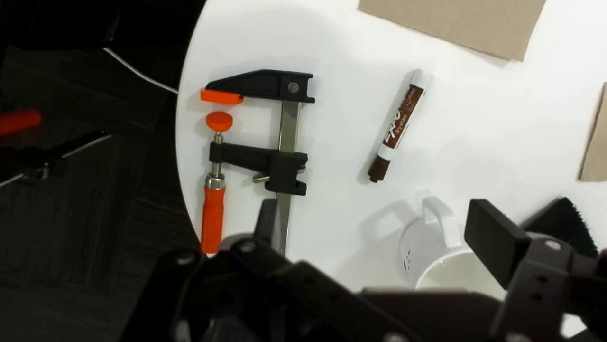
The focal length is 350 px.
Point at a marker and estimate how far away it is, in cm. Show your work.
Location: (399, 125)
Edge pixels: (371, 180), (425, 72)
Size in pixels = sqrt((425 - 371)^2 + (180 - 72)^2) = 121 px
Real size ≈ 11.6 cm
Distance = focal length * real size / size in pixels = 350 * 11.6 / 121 = 33.6 cm
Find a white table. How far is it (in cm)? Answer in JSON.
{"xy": [265, 37], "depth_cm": 32.4}
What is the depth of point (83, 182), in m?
1.102
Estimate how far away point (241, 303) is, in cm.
11.6
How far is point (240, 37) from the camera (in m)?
0.324
